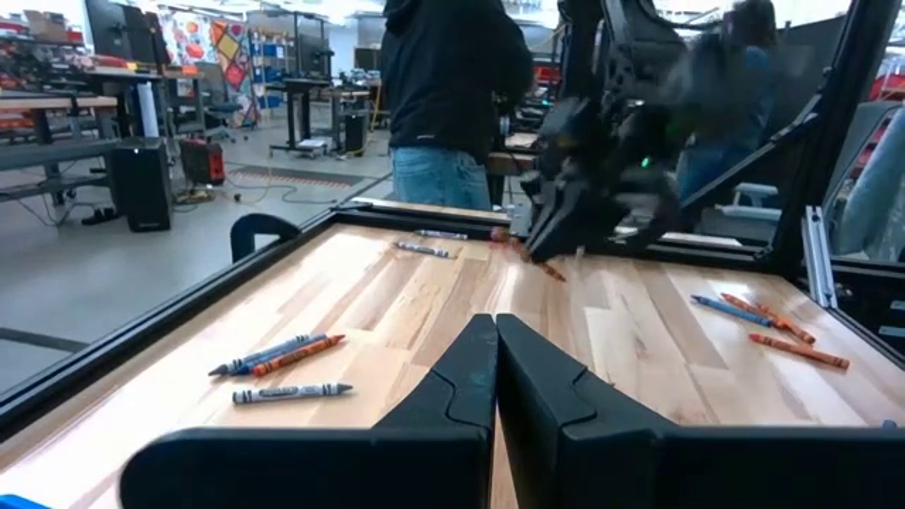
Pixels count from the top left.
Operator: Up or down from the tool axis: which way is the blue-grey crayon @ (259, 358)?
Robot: In the end effector's frame, the vertical direction toward the blue-grey crayon @ (259, 358) is down.
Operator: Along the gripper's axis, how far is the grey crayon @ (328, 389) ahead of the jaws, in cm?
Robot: Ignoring sideways offset, the grey crayon @ (328, 389) is ahead of the fingertips along the tool axis by 21.9 centimeters.
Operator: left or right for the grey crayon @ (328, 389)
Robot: Aligning the TCP with the grey crayon @ (328, 389) requires a shift to the left.
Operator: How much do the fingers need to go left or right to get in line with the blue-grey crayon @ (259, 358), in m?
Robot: The side offset from the fingertips to the blue-grey crayon @ (259, 358) works out to 0.185 meters to the left.
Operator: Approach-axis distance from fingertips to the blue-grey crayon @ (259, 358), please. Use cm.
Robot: The fingertips would draw level with the blue-grey crayon @ (259, 358) after a forward move of 25.3 centimeters.
